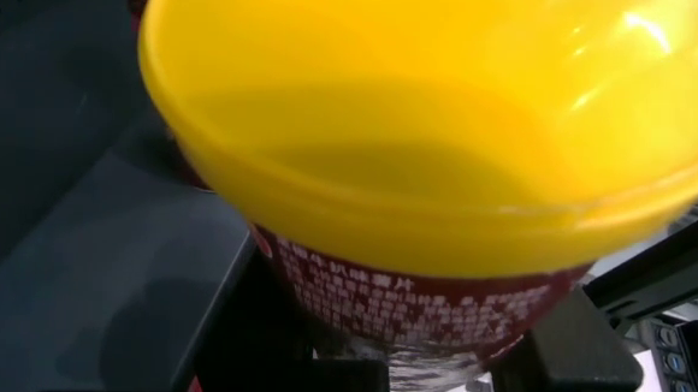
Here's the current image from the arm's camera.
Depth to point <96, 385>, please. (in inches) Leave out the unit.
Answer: 8.5
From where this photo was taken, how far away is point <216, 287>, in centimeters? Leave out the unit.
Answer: 26.8
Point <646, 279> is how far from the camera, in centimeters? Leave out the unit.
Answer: 26.8
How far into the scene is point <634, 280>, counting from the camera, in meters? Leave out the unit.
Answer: 0.276
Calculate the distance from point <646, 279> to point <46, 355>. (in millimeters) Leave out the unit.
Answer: 374
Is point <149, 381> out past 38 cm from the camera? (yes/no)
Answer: no
